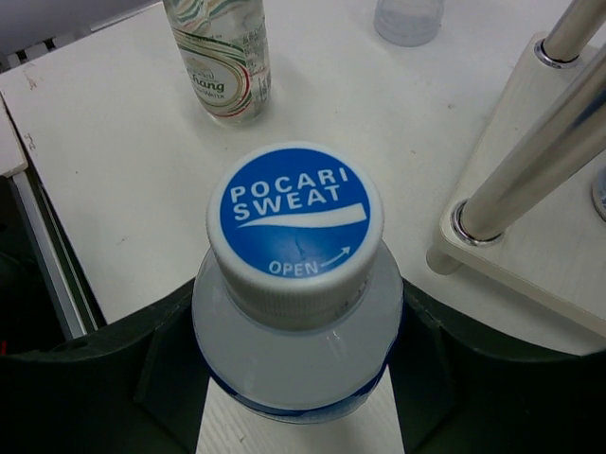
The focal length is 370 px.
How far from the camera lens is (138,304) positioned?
10.21 inches

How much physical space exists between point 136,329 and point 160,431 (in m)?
0.02

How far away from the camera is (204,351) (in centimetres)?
9.6

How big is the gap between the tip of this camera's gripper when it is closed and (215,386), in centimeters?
13.3

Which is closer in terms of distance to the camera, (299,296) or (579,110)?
(299,296)

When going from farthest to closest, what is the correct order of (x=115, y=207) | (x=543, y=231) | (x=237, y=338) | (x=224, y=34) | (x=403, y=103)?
1. (x=403, y=103)
2. (x=115, y=207)
3. (x=224, y=34)
4. (x=543, y=231)
5. (x=237, y=338)

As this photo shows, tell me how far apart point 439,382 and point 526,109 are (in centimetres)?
22.7

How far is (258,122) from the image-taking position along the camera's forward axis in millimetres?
321

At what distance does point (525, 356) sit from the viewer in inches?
2.49

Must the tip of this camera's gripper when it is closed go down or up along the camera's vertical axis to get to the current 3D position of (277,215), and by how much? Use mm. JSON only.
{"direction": "up", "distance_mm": 23}

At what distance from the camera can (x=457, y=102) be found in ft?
1.07

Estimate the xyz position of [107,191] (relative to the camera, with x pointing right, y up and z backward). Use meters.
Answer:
(-0.154, 0.027, -0.296)

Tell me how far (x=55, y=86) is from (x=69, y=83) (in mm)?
13

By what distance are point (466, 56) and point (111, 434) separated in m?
0.40

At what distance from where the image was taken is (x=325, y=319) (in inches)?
3.28

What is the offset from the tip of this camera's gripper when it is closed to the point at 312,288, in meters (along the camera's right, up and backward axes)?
(0.002, 0.009, 0.081)

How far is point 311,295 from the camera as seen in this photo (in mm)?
70

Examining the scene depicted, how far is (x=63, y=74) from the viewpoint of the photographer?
34.7cm

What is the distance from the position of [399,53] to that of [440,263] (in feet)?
0.70

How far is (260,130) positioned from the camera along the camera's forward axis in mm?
318

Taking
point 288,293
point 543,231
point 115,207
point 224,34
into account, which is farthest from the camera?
point 115,207

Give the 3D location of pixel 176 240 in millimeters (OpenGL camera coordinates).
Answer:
(-92, -11, -279)

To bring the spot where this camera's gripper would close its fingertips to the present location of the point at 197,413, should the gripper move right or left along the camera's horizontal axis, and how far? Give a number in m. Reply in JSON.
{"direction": "left", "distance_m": 0.032}

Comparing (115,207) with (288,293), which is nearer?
(288,293)

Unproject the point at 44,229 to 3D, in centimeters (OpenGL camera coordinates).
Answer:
(-19.4, -0.3, -28.1)

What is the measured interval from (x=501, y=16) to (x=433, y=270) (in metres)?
0.28

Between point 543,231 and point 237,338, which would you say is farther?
point 543,231
